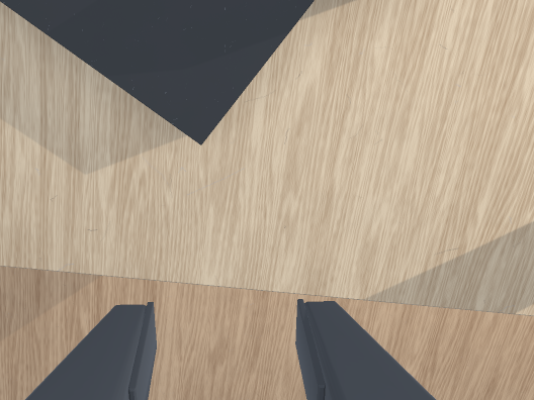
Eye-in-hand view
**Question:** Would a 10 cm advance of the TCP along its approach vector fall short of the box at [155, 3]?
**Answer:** Yes.

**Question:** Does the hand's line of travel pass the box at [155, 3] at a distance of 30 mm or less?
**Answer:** No.

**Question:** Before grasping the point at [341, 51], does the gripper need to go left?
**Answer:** No.

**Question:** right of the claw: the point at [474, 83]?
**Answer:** Yes.

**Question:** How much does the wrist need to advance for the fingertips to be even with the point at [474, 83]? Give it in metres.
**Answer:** Approximately 0.312 m.

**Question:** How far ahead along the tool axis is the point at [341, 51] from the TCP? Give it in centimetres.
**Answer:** Looks like 31.3 cm.

